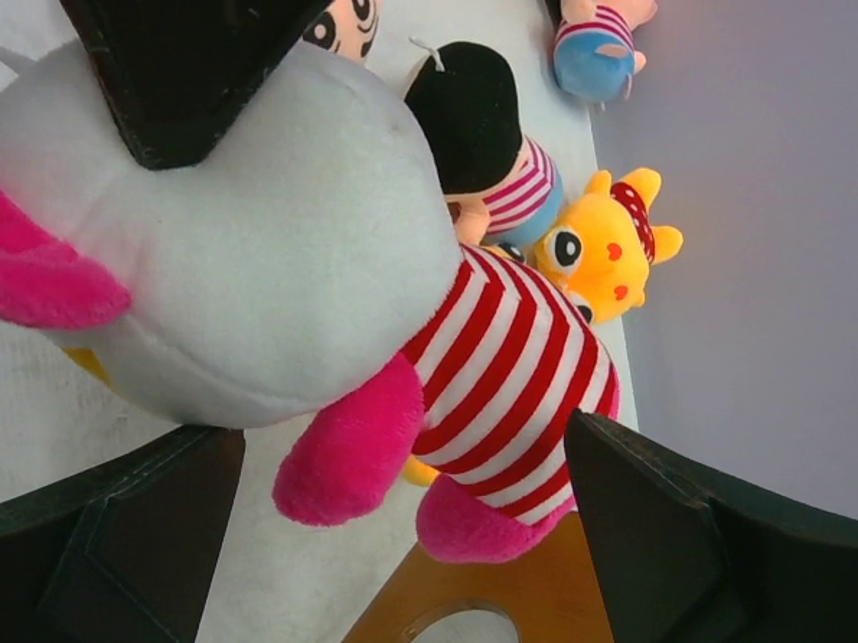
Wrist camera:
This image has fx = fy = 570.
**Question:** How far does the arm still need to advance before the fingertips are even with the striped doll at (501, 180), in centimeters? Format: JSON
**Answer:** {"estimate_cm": 27.1}

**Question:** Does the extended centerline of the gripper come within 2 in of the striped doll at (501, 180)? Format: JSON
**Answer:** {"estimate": false}

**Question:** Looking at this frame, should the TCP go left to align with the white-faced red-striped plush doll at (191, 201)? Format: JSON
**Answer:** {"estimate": true}

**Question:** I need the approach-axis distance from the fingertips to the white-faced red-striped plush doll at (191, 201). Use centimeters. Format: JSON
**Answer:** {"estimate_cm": 0.7}

